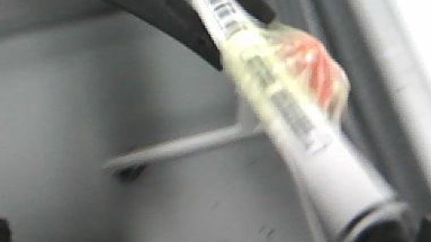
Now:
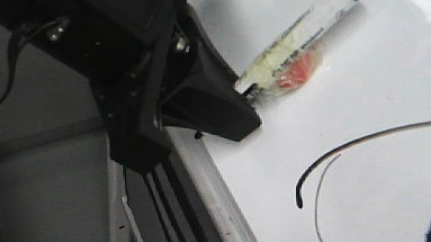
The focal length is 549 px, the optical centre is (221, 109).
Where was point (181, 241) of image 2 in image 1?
hidden
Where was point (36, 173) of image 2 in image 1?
hidden
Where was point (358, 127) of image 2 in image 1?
out of view
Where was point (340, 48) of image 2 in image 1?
out of view
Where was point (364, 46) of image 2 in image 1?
out of view
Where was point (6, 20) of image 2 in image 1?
moved
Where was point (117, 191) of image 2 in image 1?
hidden
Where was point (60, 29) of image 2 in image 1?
moved
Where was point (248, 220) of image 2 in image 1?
[428, 68]
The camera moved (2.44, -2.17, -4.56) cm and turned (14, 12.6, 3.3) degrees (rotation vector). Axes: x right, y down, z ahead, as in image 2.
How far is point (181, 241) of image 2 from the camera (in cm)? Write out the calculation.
In image 1: hidden, so can't triangulate
Estimated depth ≈ 53.2 cm
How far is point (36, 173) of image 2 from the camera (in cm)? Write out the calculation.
In image 1: hidden, so can't triangulate
Estimated depth ≈ 135.4 cm
